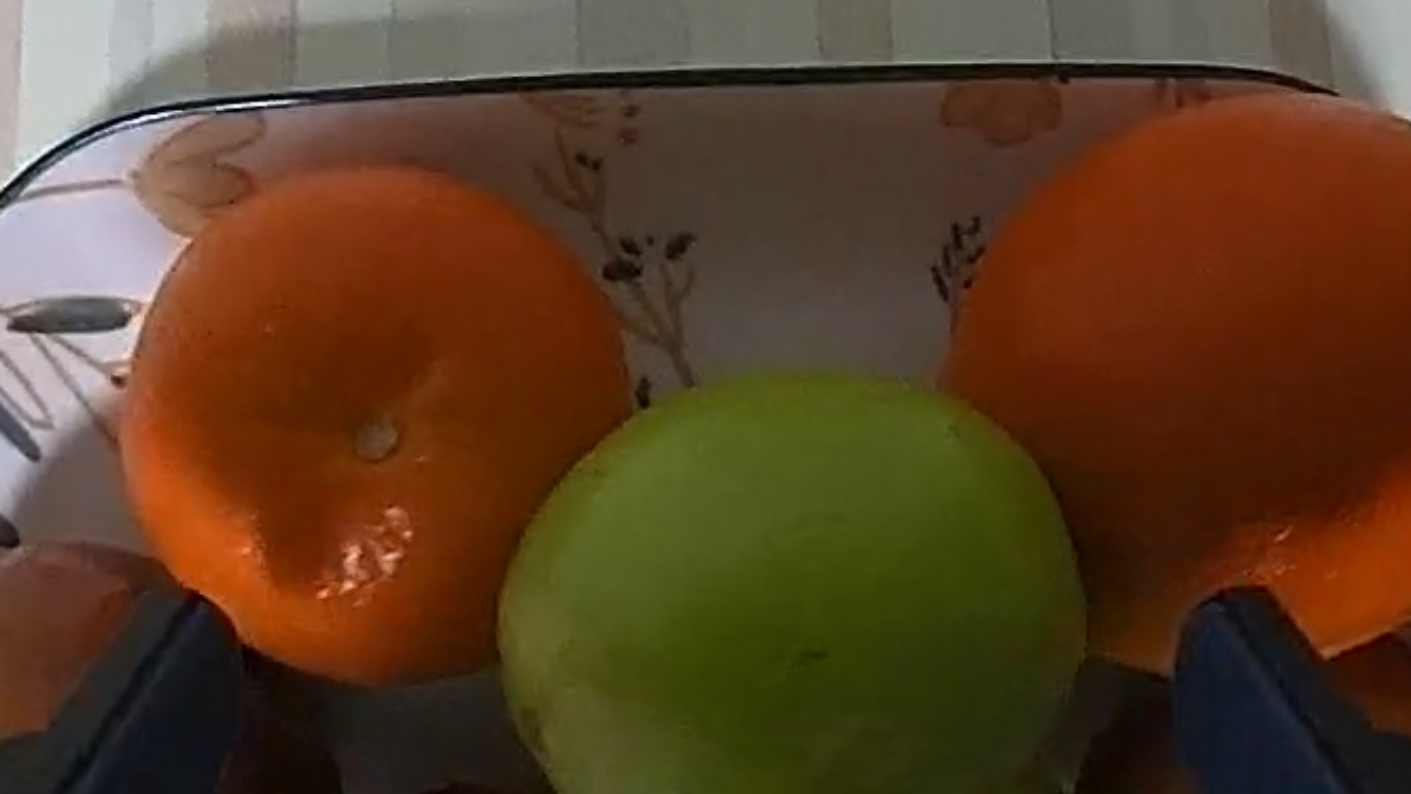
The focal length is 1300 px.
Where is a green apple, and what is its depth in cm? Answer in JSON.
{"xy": [792, 610], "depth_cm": 11.0}
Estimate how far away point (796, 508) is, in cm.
11.4
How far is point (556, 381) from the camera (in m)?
0.145
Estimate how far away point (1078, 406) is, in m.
0.141
